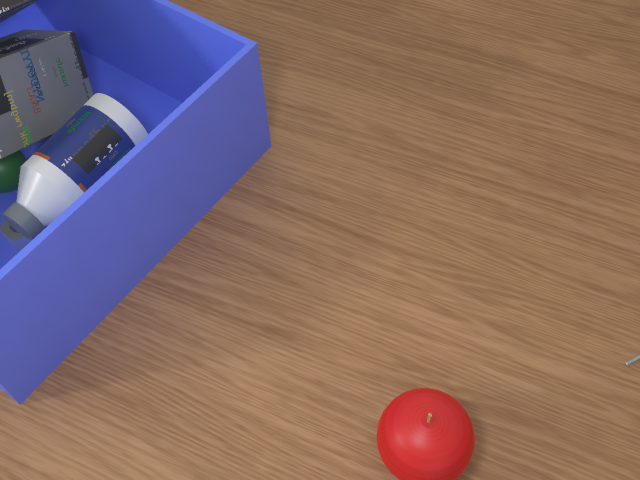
The estimated depth of the bottle at pixel (72, 162) from the camera is 0.591 meters.
Looking through the camera, pixel (150, 103) is about 0.722 meters away.
Pixel (100, 285) appears at a camera distance of 0.571 meters.
The camera sees pixel (110, 6) at a depth of 0.675 meters.
Between pixel (191, 83) and pixel (105, 206), the one that lies farther from the camera is pixel (191, 83).
The distance between the lens and pixel (29, 152) is 0.693 meters.
